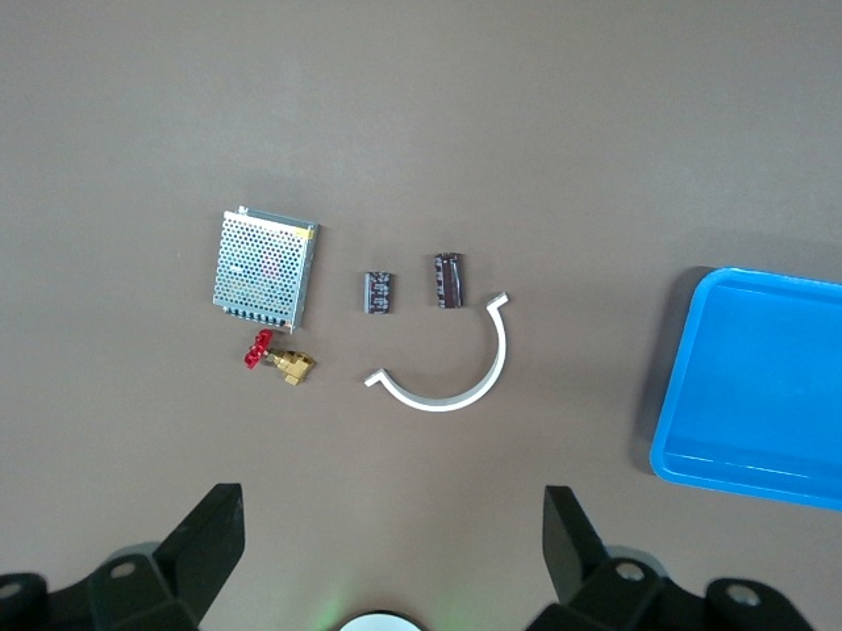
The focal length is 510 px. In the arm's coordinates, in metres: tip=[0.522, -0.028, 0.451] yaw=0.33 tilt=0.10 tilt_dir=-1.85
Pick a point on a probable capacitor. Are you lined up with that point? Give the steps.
Probable capacitor: pixel (449, 263)
Where the gripper would land: (438, 307)
Error right in the picture ≈ 0.013 m
Error up in the picture ≈ 0.055 m
Picture right, in the arm's axes = (cos(yaw), sin(yaw)) = (cos(0.33), sin(0.33)) = (0.946, 0.324)
Picture up, in the arm's axes = (-sin(yaw), cos(yaw)) = (-0.324, 0.946)
Move = error right × picture right + error up × picture up = 0.013 × (0.946, 0.324) + 0.055 × (-0.324, 0.946) = (-0.006, 0.056) m
Target = tip + move = (0.522, -0.028) + (-0.006, 0.056) = (0.516, 0.028) m
Length of the move = √((-0.006)² + 0.056²) = 0.056 m
Lined up (within 0.02 m)? 0.056 ≥ 0.02, so no
